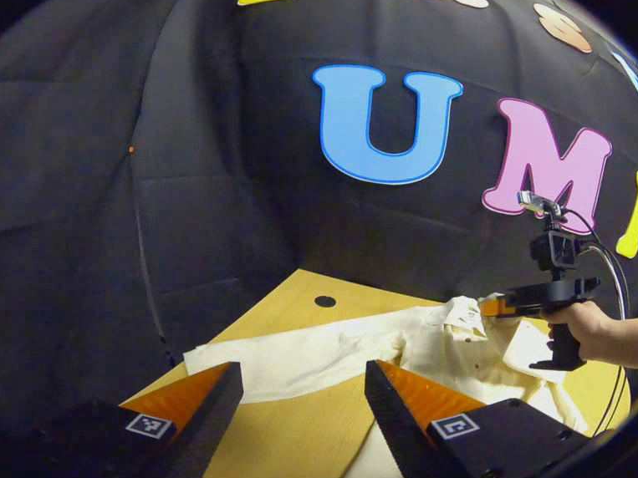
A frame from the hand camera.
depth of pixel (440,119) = 48.4 cm.
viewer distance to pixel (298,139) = 61.9 cm.
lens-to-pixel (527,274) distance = 55.5 cm.
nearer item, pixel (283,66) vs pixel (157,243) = Pixel (283,66).
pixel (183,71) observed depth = 53.1 cm.
